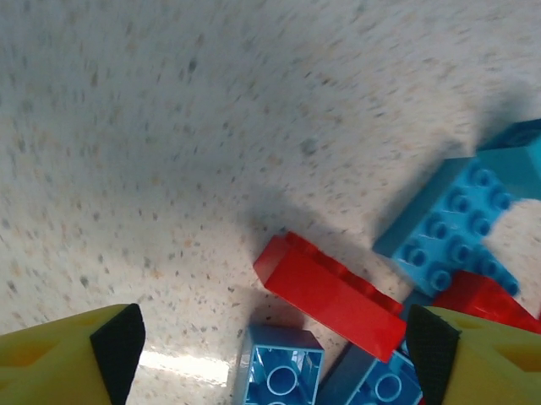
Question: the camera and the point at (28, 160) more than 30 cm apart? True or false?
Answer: false

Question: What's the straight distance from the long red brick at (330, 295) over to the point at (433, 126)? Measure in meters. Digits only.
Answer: 0.104

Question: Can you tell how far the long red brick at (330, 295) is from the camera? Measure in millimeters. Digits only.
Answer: 130

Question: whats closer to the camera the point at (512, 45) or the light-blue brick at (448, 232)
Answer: light-blue brick at (448, 232)

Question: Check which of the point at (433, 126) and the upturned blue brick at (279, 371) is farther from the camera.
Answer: point at (433, 126)

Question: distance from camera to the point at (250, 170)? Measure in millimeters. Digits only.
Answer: 152

